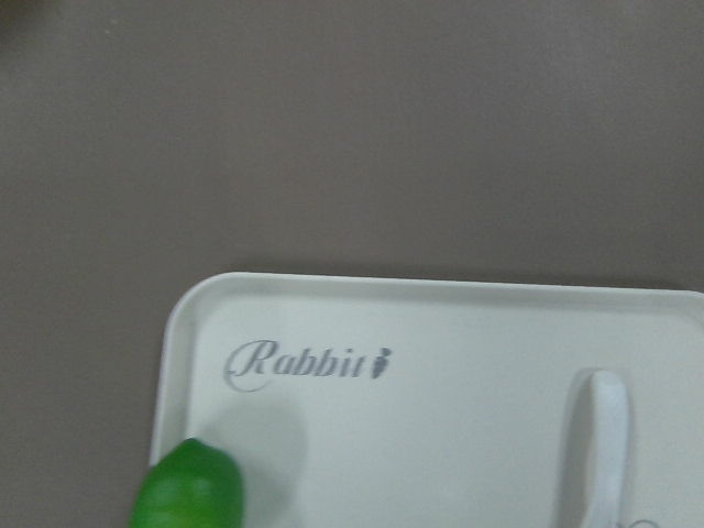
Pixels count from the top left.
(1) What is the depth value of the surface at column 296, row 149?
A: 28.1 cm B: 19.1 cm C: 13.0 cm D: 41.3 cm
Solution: A
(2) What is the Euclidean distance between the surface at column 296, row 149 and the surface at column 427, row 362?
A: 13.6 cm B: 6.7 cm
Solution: A
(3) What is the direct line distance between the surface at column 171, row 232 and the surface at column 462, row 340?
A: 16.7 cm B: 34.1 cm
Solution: A
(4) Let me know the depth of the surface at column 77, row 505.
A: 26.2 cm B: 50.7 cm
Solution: A
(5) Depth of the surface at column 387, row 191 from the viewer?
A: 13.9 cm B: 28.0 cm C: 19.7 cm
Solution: B
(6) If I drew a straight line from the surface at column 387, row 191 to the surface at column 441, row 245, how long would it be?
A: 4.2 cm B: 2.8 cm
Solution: A
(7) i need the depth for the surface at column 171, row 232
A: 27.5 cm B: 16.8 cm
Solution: A
